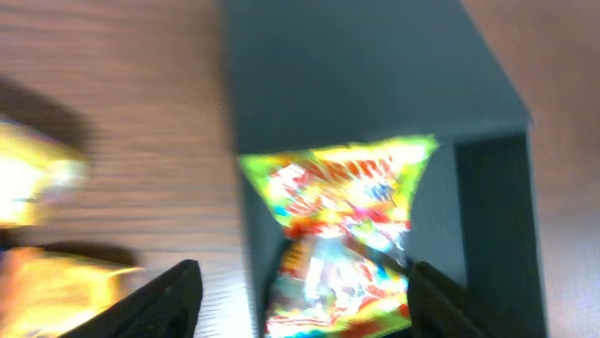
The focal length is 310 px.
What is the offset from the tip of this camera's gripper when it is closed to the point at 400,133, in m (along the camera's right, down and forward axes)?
(0.061, -0.056, 0.091)

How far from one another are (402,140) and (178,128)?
167 mm

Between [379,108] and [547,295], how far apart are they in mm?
273

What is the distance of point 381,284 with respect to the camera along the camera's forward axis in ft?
0.779

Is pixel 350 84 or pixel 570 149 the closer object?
pixel 350 84

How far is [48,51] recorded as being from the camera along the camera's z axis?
222mm

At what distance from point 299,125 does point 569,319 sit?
1.126ft

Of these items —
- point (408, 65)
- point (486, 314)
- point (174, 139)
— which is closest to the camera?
point (486, 314)

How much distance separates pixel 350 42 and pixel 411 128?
7.8 cm

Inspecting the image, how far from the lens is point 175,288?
0.259ft

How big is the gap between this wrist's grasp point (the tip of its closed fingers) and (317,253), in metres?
0.142

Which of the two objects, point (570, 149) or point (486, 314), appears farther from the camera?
point (570, 149)

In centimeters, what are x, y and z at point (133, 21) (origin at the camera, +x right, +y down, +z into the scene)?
(-13.0, -11.5, 23.3)

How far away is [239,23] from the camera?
0.211 meters

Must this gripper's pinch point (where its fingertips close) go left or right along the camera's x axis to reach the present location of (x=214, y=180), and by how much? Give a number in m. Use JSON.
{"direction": "left", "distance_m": 0.069}

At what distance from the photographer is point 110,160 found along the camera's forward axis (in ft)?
0.749

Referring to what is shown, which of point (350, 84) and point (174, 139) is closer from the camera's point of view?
point (350, 84)

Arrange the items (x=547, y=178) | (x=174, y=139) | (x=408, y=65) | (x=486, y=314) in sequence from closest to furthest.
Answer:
(x=486, y=314) → (x=408, y=65) → (x=174, y=139) → (x=547, y=178)

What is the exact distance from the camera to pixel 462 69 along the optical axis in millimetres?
219

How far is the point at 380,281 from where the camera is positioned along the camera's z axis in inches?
9.37

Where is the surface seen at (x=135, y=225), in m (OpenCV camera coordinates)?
(-0.127, 0.043, 0.231)

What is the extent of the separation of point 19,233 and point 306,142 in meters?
0.219

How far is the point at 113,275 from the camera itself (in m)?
0.210

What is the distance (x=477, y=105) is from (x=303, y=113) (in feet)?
0.400

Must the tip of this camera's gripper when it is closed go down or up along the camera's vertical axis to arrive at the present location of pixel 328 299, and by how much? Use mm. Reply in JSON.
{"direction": "down", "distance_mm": 63}

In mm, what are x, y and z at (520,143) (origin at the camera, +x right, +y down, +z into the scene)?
(152, -18, 210)

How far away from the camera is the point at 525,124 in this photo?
0.202 m
